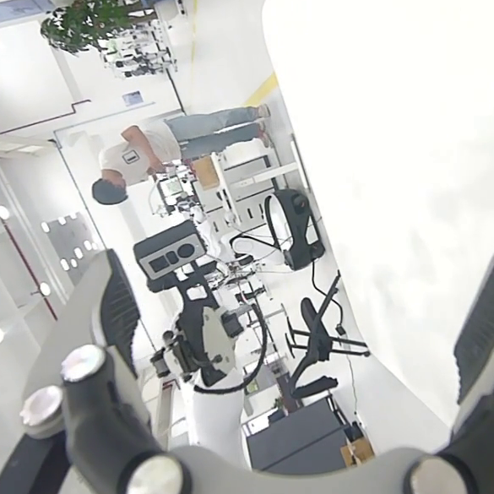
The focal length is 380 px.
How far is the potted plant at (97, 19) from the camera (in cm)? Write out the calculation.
True size ≈ 122.4 cm
Opposite edges: (49, 42), (136, 2)
Size in the image = √((136 − 49)² + (42 − 2)²) = 96 px
Depth = focal length × true size / size in the image = 380 × 122.4 / 96 = 484.5 cm
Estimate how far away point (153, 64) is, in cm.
577.2
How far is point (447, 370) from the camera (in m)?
0.407
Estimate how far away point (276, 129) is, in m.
3.219
